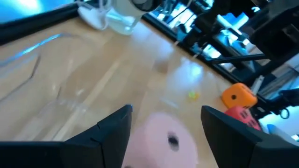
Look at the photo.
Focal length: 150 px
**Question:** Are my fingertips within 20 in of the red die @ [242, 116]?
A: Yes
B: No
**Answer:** A

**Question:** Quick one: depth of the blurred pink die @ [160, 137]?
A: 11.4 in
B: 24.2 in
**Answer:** A

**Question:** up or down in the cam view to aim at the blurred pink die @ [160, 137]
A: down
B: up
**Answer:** A

